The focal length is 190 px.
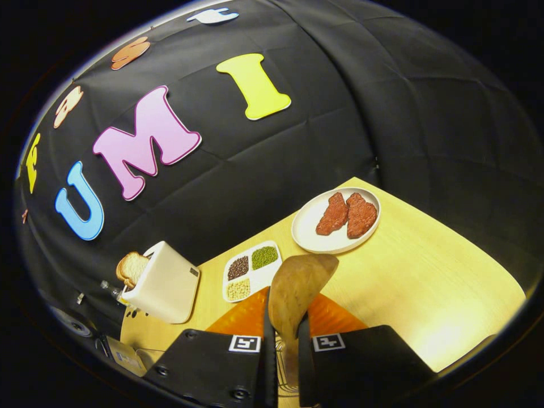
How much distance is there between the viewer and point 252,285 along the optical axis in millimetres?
335

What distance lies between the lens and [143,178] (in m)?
0.494

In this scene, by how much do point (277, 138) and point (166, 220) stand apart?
49.6 cm

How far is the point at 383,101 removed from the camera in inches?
18.42

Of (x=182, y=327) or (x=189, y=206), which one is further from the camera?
(x=189, y=206)

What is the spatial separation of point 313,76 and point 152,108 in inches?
22.74

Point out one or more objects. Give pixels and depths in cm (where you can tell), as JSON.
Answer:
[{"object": "white toaster", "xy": [167, 283], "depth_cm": 35.2}, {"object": "wooden table", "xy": [430, 283]}, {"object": "wooden spoon", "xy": [297, 286]}]

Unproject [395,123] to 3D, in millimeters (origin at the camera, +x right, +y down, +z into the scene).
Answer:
(449, -346, 490)

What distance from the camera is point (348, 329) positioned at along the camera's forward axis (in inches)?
2.65

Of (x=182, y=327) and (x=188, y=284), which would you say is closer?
(x=182, y=327)

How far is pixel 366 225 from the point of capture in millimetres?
299

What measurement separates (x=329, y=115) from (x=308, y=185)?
309mm

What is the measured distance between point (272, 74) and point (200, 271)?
2.551 ft

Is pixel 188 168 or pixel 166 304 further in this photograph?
pixel 188 168

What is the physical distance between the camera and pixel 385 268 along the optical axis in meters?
0.228

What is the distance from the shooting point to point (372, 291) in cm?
20.9

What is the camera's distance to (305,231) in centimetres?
39.7

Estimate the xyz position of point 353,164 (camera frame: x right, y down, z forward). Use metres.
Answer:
(0.322, -0.182, 0.653)
